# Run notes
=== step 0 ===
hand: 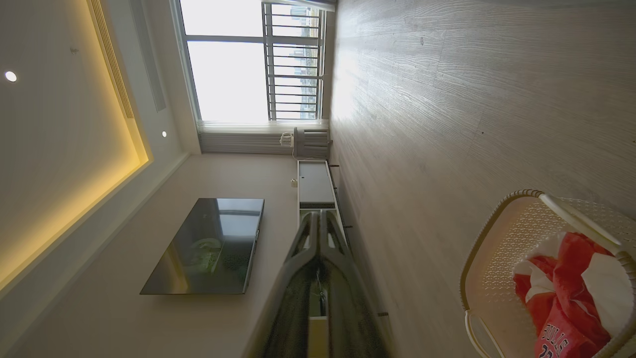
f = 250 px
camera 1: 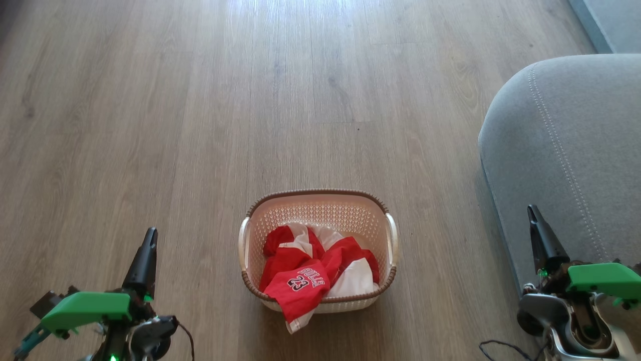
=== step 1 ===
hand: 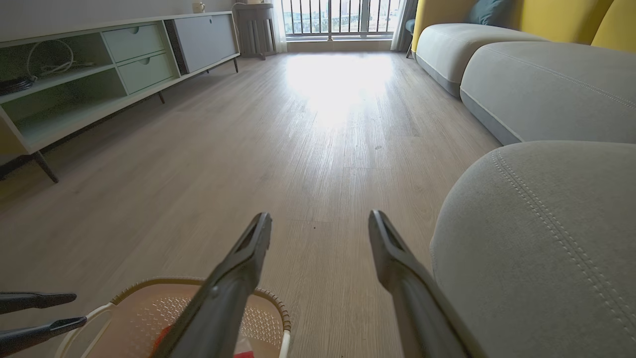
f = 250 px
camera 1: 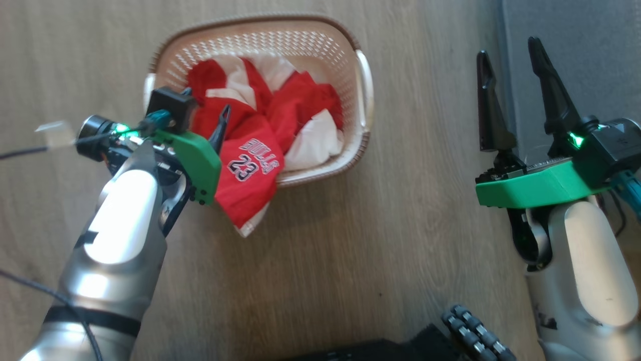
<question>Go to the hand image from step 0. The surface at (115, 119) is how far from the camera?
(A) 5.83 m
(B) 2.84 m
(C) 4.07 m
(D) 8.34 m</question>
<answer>B</answer>
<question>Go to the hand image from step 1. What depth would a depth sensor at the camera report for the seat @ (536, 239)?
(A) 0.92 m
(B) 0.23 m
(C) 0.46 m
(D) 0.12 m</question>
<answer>B</answer>
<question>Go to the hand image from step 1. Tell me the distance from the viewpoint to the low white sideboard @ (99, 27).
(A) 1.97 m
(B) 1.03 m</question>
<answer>B</answer>
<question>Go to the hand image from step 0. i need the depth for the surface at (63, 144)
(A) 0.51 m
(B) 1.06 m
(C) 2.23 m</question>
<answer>C</answer>
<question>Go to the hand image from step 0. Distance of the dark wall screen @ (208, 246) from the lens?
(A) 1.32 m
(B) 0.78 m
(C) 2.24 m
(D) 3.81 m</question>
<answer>C</answer>
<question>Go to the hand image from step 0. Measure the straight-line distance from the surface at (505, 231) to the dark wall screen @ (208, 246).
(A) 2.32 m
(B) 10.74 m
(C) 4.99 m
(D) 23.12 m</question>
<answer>A</answer>
